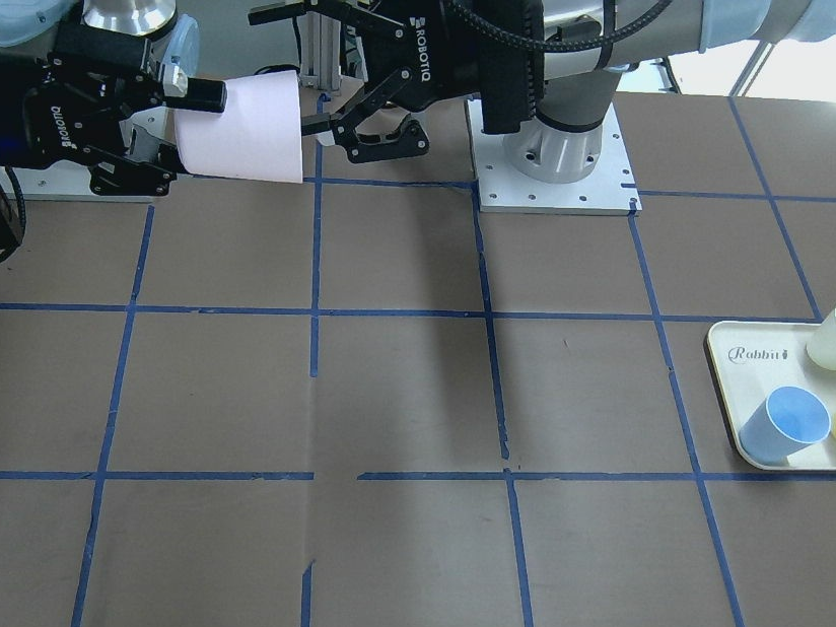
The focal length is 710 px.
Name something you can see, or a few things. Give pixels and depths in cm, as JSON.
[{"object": "cream plastic tray", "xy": [753, 360], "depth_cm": 96.1}]
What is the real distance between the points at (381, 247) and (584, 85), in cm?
35.1
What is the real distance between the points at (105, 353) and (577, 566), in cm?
64.5
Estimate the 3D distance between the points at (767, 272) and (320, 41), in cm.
76.9
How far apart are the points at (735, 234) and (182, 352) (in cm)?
84.1
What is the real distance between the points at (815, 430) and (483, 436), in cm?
39.1
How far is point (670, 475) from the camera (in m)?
0.871
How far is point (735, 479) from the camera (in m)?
0.873
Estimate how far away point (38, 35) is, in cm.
89.3
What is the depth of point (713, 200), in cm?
110.4
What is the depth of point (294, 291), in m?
0.989
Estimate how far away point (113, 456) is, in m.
0.855
